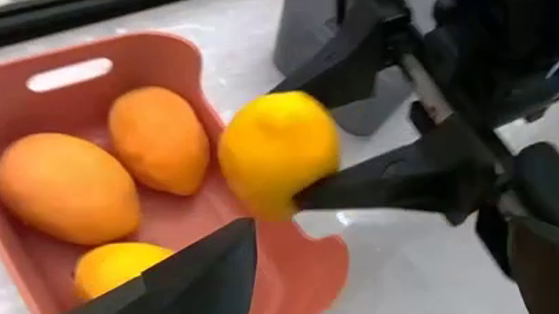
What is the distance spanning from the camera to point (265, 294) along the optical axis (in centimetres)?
30.6

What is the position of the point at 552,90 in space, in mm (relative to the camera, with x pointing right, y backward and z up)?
(129, -195, 32)

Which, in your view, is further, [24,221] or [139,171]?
[139,171]

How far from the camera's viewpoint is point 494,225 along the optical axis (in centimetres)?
19.3

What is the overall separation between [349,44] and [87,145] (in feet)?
0.536

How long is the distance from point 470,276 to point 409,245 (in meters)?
0.060

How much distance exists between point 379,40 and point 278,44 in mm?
199

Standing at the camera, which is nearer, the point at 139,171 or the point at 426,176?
the point at 426,176

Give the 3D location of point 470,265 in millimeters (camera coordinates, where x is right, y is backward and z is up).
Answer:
(164, -363, -93)

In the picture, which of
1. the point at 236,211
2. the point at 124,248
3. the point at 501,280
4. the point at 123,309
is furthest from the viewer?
the point at 501,280

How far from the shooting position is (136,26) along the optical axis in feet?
1.328

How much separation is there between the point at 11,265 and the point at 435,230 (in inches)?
11.84

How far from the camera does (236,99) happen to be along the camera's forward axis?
391 millimetres

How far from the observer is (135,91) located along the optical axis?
308mm

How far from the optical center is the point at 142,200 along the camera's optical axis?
1.046 ft

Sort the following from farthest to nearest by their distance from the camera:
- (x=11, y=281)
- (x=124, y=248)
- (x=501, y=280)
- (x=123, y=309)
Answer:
(x=501, y=280)
(x=11, y=281)
(x=124, y=248)
(x=123, y=309)

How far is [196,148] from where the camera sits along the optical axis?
0.998 ft

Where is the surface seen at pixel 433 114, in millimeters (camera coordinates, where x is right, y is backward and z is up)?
(75, -211, 21)

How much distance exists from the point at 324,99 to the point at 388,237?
174 mm

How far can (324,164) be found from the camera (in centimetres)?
18.6

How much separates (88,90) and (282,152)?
0.590ft

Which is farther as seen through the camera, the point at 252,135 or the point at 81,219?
the point at 81,219

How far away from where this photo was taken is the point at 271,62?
42.5 cm
